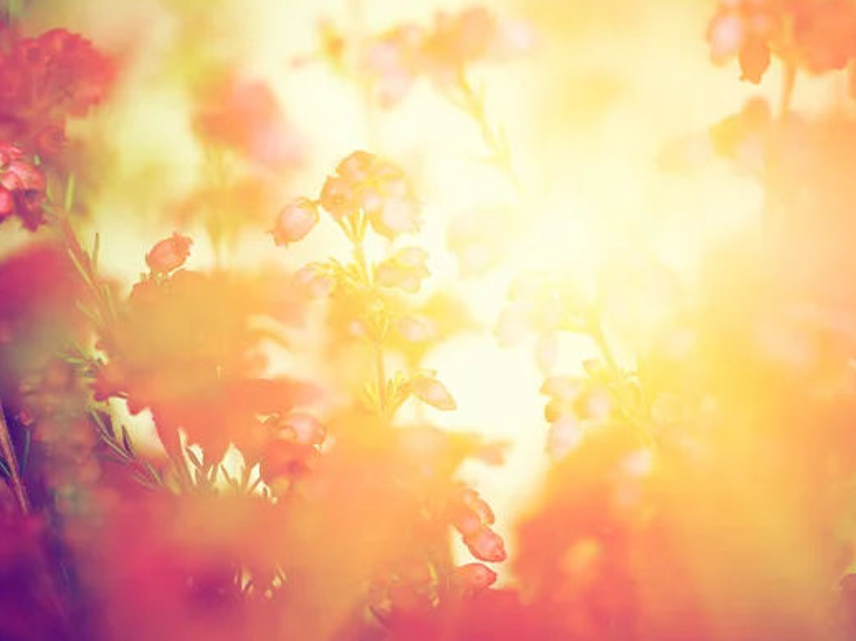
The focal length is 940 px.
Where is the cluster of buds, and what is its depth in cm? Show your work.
Pixel: (432, 50)
Endpoints: (332, 63), (532, 32)
Size in the image = √((532 - 332)² + (63 - 32)²) = 202 px
Physical size ≈ 3.0 cm
Distance from the camera = focal length · physical size / size in the image = 940 · 3.0 / 202 = 14.0 cm
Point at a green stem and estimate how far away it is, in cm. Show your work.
Pixel: (370, 334)
Endpoints: (354, 222), (385, 417)
Size in the image = √((385 - 354)² + (417 - 222)²) = 197 px
Physical size ≈ 3.0 cm
Distance from the camera = focal length · physical size / size in the image = 940 · 3.0 / 197 = 14.3 cm
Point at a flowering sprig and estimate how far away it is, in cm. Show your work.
Pixel: (364, 276)
Endpoints: (344, 161), (404, 402)
Size in the image = √((404 - 344)² + (402 - 161)²) = 248 px
Physical size ≈ 3.5 cm
Distance from the camera = focal length · physical size / size in the image = 940 · 3.5 / 248 = 13.3 cm
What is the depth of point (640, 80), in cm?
15.1
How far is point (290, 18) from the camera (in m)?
0.156
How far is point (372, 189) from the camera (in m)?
0.131
